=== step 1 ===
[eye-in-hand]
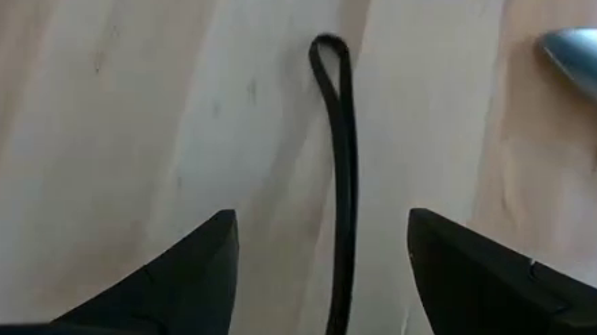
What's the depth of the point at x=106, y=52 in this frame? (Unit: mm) The camera is 124 millimetres from the point at x=106, y=52.
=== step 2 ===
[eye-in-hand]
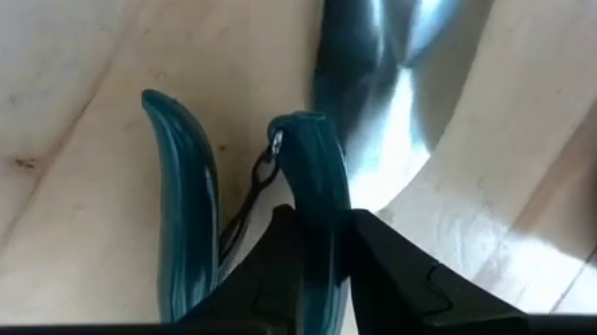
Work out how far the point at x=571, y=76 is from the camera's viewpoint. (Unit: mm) It's 142 millimetres away.
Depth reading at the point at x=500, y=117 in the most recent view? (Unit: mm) Around 137 millimetres.
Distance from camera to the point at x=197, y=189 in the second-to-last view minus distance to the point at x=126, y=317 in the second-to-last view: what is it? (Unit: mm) Looks like 63 millimetres.
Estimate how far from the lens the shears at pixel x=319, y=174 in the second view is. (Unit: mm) Roughly 104 millimetres.
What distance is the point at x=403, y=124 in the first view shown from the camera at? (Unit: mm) It's 133 millimetres away.
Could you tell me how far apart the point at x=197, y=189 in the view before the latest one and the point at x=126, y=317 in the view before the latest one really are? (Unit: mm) The distance is about 65 millimetres.
